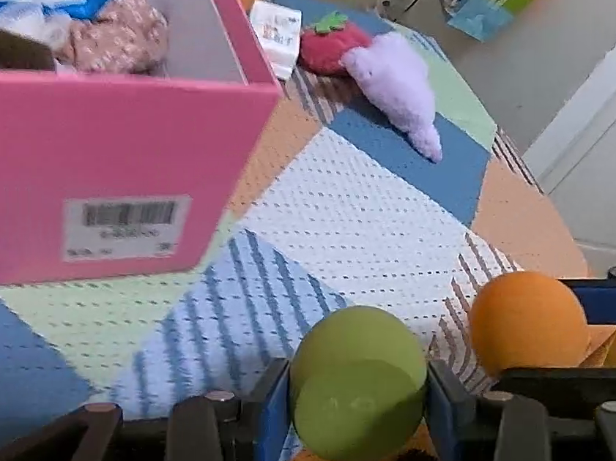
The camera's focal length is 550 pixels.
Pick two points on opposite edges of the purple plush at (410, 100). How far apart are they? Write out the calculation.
Real size ≈ 9.2 cm
Edge pixels: (367, 43), (440, 140)
Size in pixels = √((440 - 367)² + (140 - 43)²) = 121 px
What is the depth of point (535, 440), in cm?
8.6
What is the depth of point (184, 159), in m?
0.18
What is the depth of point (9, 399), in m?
0.17
